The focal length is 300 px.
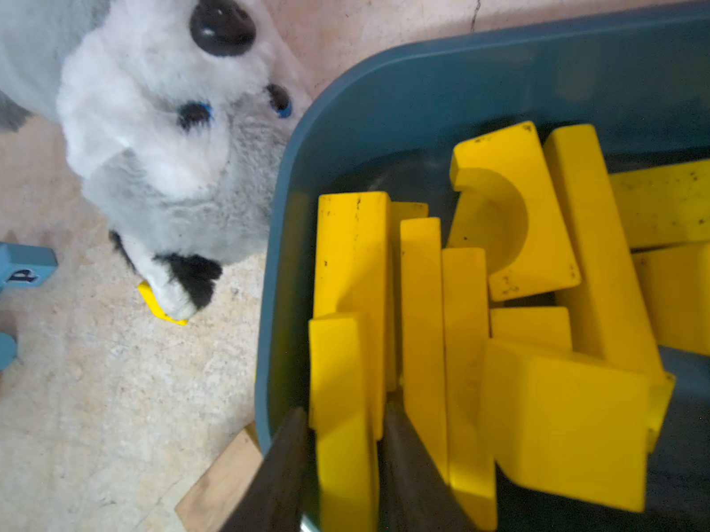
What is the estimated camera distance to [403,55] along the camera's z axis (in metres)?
0.11

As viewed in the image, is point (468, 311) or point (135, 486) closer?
point (468, 311)

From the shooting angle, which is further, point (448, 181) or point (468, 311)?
point (448, 181)

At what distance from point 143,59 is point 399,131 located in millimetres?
102

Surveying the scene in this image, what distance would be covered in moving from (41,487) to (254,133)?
0.973 feet

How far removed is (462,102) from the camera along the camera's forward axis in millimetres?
123

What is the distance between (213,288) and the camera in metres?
0.14

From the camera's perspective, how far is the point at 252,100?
0.11 m

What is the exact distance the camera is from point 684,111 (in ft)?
0.38

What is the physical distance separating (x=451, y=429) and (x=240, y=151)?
4.81 inches

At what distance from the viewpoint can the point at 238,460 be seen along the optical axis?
0.476ft

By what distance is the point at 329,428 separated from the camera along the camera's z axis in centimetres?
7.8

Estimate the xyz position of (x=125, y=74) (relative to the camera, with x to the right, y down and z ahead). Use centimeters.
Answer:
(-8.1, -6.3, 10.0)

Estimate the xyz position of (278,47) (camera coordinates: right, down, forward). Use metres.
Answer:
(-0.032, -0.084, 0.120)

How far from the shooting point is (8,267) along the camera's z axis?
20.5 cm

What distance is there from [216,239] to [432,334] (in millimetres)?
92

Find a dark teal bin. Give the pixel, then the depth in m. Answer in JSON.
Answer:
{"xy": [327, 106], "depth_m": 0.112}

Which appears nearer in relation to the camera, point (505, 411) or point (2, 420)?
point (505, 411)

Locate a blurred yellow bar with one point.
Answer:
[341,368]
